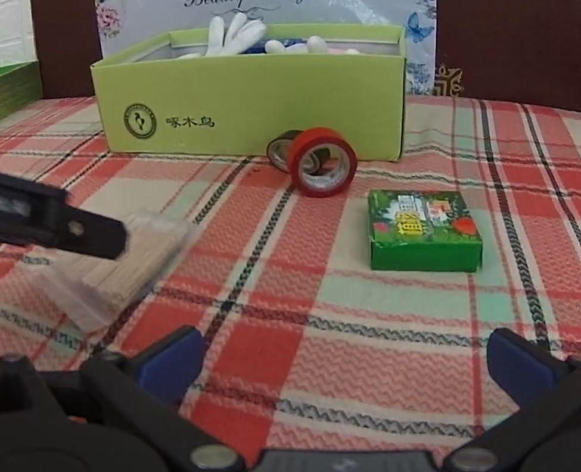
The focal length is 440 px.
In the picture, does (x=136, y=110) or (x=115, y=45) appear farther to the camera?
(x=115, y=45)

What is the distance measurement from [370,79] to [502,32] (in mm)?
267

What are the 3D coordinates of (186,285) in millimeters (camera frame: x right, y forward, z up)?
(-56, 234, -27)

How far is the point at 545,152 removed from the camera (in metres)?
0.352

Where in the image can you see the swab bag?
(128, 265)

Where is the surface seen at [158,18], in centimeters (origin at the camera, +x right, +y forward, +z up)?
(-19.2, 54.7, 29.9)

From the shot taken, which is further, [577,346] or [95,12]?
[95,12]

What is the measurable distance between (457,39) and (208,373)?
0.471 metres

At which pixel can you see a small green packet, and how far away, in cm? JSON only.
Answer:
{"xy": [423, 229], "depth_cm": 23.7}

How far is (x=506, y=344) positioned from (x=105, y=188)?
1.067 ft

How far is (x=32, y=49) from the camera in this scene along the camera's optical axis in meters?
0.651

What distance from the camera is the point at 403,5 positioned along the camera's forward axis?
463mm

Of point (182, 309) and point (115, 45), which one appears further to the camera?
point (115, 45)

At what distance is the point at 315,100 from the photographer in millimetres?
329

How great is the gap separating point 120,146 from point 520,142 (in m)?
0.379

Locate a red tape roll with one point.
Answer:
(325, 161)

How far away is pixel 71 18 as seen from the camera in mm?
582

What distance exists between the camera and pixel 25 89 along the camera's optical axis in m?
0.633

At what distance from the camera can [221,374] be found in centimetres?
18.3

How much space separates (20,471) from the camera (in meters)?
0.049
